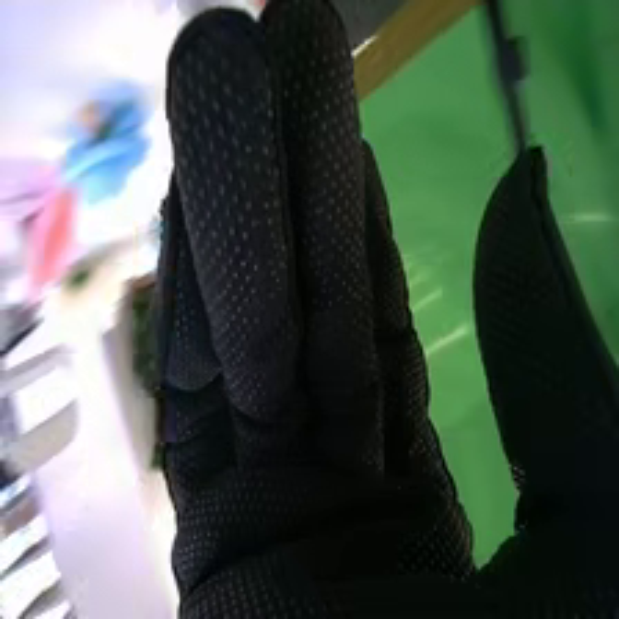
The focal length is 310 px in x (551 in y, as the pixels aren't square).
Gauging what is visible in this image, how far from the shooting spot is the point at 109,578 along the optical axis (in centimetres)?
267.7

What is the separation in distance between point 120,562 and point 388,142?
114.35 inches

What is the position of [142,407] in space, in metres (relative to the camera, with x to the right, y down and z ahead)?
(-1.526, 0.506, 2.784)

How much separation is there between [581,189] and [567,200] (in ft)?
0.147

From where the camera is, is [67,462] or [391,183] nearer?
[391,183]

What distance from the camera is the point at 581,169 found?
3.460ft

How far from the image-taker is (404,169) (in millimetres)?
1160

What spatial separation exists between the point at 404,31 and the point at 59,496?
3.475 meters

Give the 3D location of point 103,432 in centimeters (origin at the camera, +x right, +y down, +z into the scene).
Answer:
(-175.5, 59.2, 260.1)

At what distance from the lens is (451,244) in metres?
1.162

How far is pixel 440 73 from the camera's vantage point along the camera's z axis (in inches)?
43.48

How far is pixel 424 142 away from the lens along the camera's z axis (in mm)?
1137

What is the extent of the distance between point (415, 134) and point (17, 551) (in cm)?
468.4

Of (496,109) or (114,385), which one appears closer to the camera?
(496,109)

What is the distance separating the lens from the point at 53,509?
271.0cm

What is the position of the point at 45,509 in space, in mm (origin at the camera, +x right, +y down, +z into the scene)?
(-2350, 1003, 2725)

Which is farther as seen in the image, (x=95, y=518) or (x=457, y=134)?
(x=95, y=518)

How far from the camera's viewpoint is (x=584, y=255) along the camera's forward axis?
1081 millimetres

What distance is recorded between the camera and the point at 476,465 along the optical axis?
126.7 centimetres

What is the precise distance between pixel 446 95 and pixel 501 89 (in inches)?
32.10
